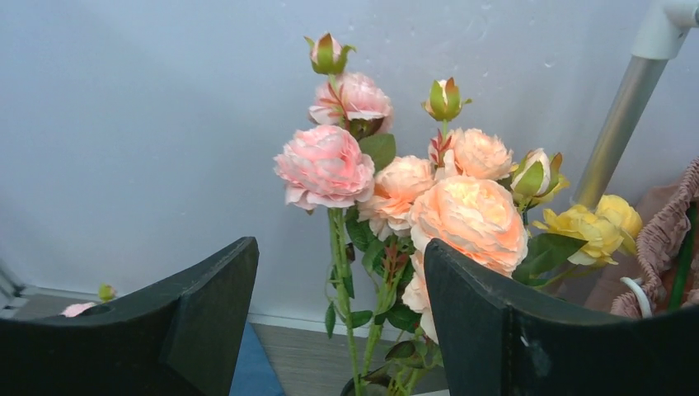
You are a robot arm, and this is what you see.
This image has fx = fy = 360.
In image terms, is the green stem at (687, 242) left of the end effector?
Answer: no
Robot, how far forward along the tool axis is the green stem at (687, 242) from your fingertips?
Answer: 83 mm
